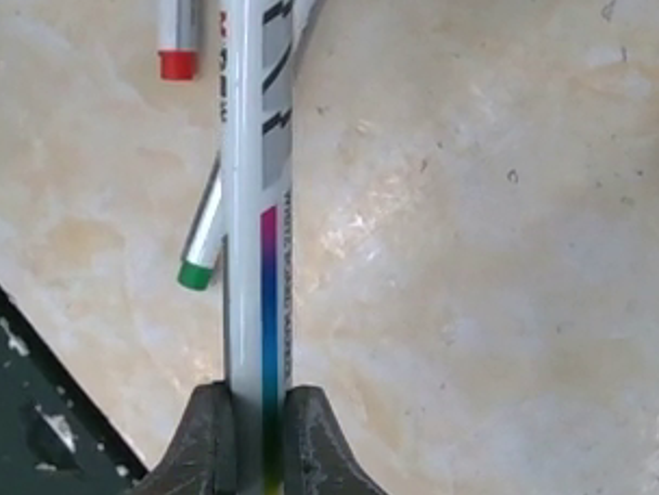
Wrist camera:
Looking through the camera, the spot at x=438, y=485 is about 25.4 cm away.
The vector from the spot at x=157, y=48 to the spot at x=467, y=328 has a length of 11.4 cm.
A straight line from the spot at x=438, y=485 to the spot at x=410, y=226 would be 7.1 cm long.
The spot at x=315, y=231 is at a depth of 25.5 cm.
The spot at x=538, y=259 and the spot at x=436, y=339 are 3.4 cm apart.
